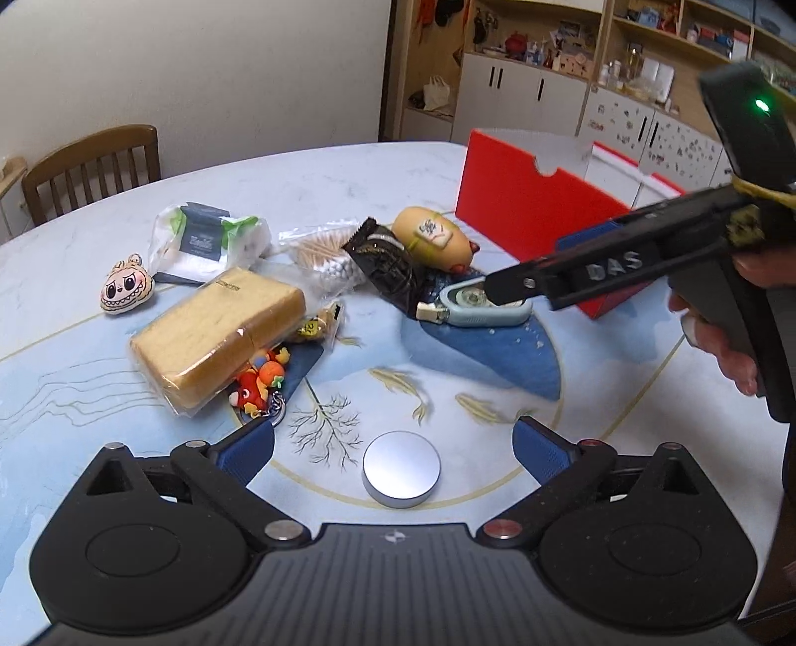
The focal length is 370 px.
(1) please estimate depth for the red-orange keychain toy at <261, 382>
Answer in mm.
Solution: 207
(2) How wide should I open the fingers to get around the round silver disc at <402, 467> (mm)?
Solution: 39
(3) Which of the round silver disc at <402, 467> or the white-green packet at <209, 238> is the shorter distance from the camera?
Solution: round silver disc
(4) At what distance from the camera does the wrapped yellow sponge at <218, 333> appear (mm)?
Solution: 195
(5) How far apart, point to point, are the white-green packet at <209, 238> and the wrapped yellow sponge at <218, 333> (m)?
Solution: 0.121
